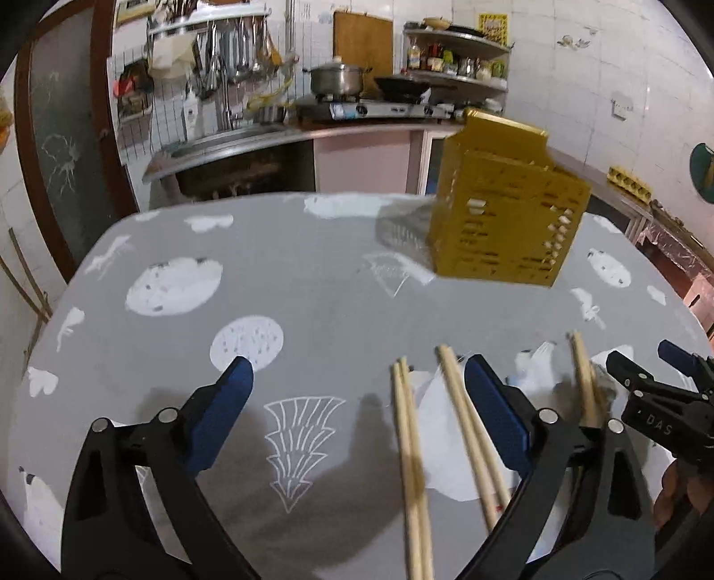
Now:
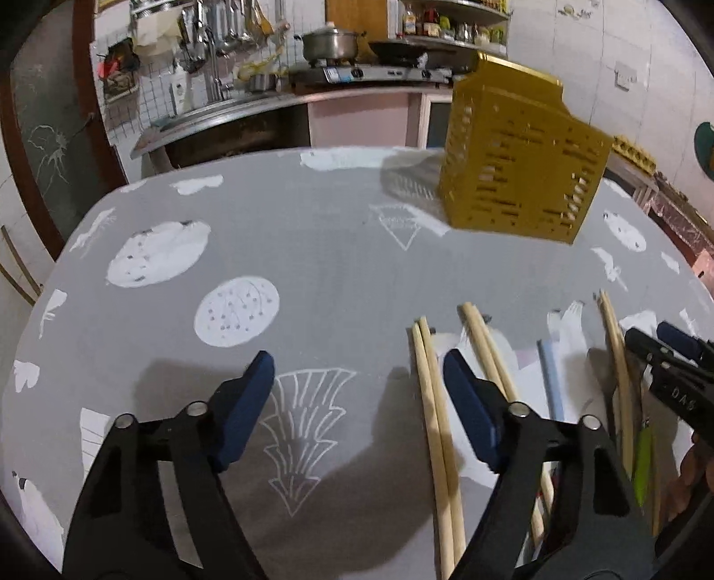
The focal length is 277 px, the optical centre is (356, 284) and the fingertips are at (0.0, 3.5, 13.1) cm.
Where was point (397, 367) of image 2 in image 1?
[379, 398]
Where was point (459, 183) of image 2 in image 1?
[444, 236]
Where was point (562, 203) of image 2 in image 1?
[541, 250]
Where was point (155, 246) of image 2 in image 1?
[171, 280]
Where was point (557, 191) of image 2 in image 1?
[536, 240]
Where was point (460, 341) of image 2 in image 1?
[434, 378]
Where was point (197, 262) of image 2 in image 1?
[211, 298]
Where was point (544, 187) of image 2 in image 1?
[523, 237]
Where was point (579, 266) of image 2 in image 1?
[555, 308]
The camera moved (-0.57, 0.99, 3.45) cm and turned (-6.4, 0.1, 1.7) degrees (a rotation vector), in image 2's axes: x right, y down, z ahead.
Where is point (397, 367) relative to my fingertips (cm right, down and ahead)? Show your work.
Same point in image 1: (379, 398)
Lens distortion: small
Without the rotation = (379, 398) rotated by (6.4, -0.1, -1.7) degrees = (380, 363)
Parallax in x = 380 - 397 = -17 px
Pixels from centre = 380 - 356 = 24 px
Depth = (focal length · move right - pixels from centre · move ahead) / parallax = (277 · (-0.57) - 24 · 3.45) / (-17) = (-157.89 - 82.8) / (-17) = -240.69 / (-17) = 14.2 cm
Right of the camera ≈ 2.2 cm
Down from the camera ≈ 4.5 cm
From the fingertips = (right, down, depth) - fingertips = (2.2, 4.5, 14.2) - (0.0, 3.5, 13.1) = (2.2, 1.0, 1.1) cm
Between the fingers? maybe
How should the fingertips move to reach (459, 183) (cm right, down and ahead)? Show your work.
Same point in image 1: (444, 236)
Lens distortion: too large to triangulate
Depth by eye ≈ 21.3 cm
Right of the camera ≈ 8.8 cm
Down from the camera ≈ -8.6 cm
From the fingertips = (right, down, depth) - fingertips = (8.8, -8.6, 21.3) - (0.0, 3.5, 13.1) = (8.8, -12.1, 8.2) cm
Between the fingers? no
